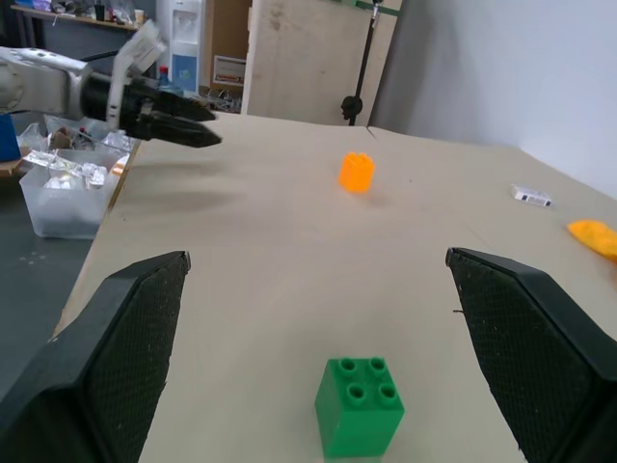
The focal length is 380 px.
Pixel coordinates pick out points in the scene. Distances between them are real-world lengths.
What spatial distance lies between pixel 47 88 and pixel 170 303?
375 mm

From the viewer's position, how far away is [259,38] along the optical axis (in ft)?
3.645

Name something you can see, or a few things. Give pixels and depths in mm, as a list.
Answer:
- green cube (359, 403): 178 mm

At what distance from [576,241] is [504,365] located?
508 mm

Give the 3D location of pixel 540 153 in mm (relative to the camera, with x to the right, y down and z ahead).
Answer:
(532, -170, 853)

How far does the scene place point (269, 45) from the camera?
1.128m

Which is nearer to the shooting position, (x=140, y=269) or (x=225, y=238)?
(x=140, y=269)

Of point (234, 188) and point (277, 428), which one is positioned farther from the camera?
point (234, 188)

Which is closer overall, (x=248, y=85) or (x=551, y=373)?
(x=551, y=373)

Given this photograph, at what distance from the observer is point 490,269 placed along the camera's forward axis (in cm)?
8.4

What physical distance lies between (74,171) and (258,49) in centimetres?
79.7

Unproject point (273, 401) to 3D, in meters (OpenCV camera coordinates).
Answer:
(-0.017, 0.096, 0.211)

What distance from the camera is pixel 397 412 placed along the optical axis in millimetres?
181

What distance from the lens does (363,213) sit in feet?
1.436

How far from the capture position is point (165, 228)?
338mm

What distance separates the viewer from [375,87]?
126.5 centimetres

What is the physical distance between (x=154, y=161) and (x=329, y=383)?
1.141 ft

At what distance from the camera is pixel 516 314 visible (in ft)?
0.242
